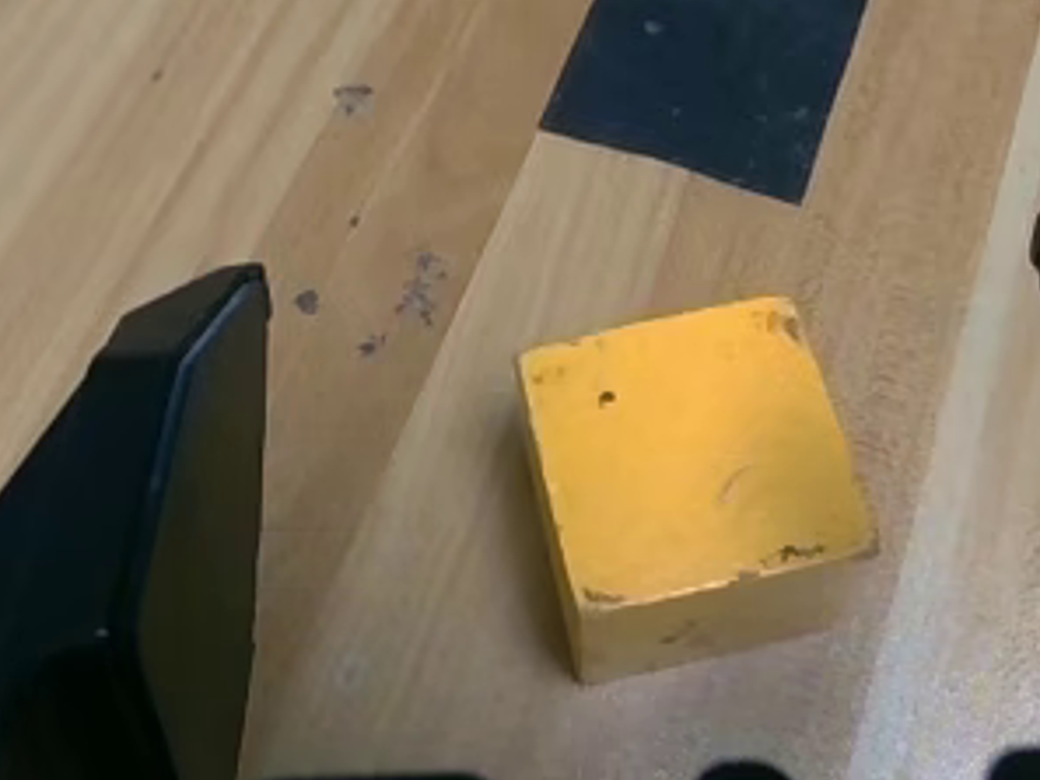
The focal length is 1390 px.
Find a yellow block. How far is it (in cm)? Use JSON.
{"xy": [709, 519], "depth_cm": 18.1}
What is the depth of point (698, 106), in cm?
25.3
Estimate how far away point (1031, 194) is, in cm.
24.0
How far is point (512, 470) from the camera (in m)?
0.220
